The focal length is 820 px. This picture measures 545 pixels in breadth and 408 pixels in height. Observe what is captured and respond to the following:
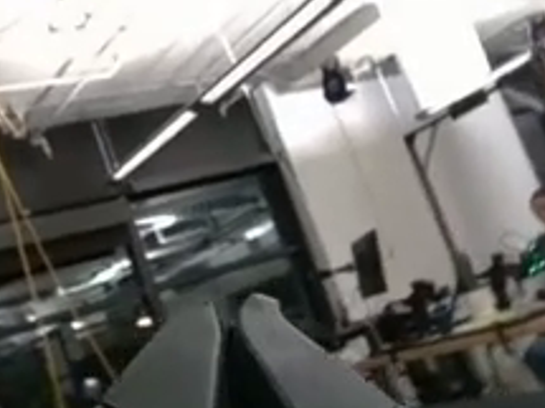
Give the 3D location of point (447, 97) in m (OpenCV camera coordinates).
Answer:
(0.993, -0.618, 4.985)

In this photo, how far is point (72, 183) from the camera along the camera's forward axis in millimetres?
4761

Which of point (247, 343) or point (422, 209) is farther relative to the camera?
point (422, 209)

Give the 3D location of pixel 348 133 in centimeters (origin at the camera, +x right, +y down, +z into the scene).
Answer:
(44.1, -42.9, 512.7)

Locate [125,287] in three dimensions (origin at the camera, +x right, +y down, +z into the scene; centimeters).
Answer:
(-84.8, 47.8, 466.9)

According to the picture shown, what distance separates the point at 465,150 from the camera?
5.038 m

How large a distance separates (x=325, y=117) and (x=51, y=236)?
5.912ft

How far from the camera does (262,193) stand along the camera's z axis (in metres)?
5.178

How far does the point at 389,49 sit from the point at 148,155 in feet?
5.153

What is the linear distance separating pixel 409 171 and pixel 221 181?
1.123 m

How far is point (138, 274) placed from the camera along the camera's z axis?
4724mm

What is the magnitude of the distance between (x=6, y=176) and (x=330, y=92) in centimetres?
201.8

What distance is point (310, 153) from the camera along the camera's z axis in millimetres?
5067

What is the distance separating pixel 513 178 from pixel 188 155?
187.9cm

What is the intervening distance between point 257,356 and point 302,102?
5.095 metres

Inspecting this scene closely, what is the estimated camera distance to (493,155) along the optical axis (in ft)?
16.374

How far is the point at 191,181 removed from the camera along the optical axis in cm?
501.3

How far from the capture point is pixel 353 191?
5.038 meters

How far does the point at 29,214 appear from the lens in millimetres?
4588
